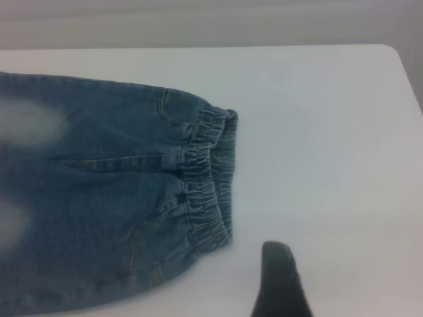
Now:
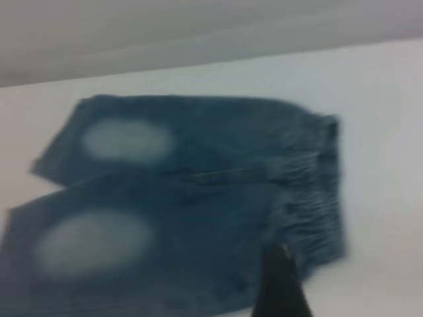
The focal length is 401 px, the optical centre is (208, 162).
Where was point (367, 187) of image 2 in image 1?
[254, 179]
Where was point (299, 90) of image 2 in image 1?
[199, 84]
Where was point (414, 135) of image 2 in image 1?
[298, 134]
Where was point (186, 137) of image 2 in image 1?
[81, 122]
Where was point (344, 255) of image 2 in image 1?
[229, 243]
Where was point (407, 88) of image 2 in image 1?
[296, 91]
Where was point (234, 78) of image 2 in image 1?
[137, 67]
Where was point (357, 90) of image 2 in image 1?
[253, 89]
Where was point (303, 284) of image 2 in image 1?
[188, 272]
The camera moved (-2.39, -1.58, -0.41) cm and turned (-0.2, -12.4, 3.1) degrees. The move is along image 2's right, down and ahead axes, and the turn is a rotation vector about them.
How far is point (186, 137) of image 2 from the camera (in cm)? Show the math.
Same point in image 1: (81, 122)
Lens distortion: small
With the camera's turn undone = (81, 122) rotated by (0.2, 12.4, -3.1) degrees = (170, 127)
Disparity in x = 170 - 186 = -16 px
Pixels from centre = 170 - 208 = -38 px
Depth = (focal length * move right - pixels from centre * move ahead) / disparity = (401 * (-2.39) - (-38) * (-0.41)) / (-16) = (-958.39 - 15.58) / (-16) = -973.97 / (-16) = 60.9 cm
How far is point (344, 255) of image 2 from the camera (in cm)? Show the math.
Same point in image 1: (229, 243)
Lens distortion: small
With the camera's turn undone = (229, 243) rotated by (0.2, 12.4, -3.1) degrees = (323, 241)
Disparity in x = 323 - 344 = -21 px
Pixels from centre = 323 - 208 = 115 px
Depth = (focal length * move right - pixels from centre * move ahead) / disparity = (401 * (-2.39) - 115 * (-0.41)) / (-21) = (-958.39 - (-47.15)) / (-21) = -911.24 / (-21) = 43.4 cm
